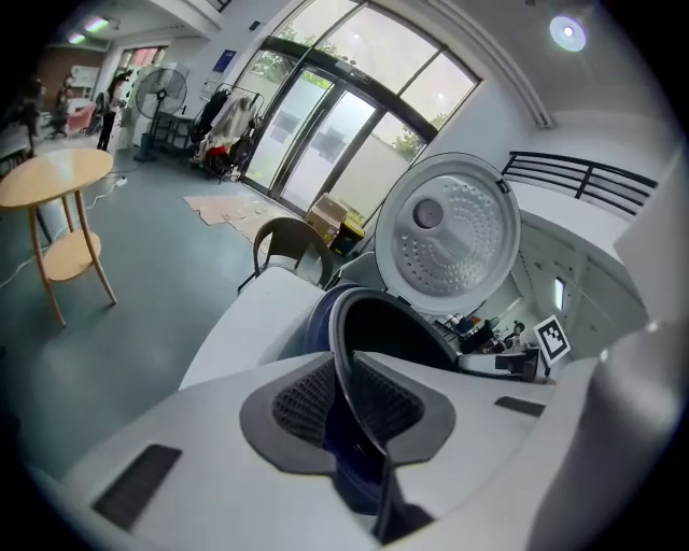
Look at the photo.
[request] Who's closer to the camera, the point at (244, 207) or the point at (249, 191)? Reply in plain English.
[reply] the point at (244, 207)
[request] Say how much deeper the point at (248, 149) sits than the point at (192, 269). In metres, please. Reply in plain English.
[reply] Roughly 1.11 metres.
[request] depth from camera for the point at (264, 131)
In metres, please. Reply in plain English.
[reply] Somewhere near 2.44 metres.
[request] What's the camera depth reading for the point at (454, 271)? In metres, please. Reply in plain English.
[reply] Maybe 0.26 metres.
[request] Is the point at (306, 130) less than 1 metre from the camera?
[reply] No
